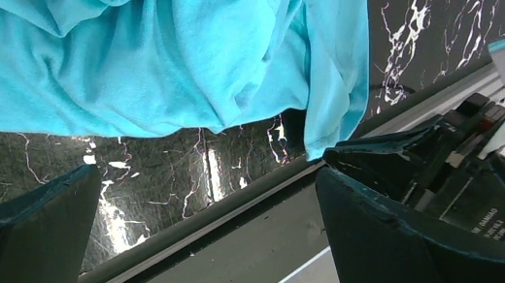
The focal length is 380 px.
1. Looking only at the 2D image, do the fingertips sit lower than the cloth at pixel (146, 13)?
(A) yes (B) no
(A)
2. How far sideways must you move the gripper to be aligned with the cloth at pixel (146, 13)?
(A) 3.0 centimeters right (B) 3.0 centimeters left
(B)
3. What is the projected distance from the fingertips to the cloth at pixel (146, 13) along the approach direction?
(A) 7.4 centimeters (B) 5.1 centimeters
(A)
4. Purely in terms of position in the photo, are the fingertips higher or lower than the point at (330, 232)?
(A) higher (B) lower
(A)
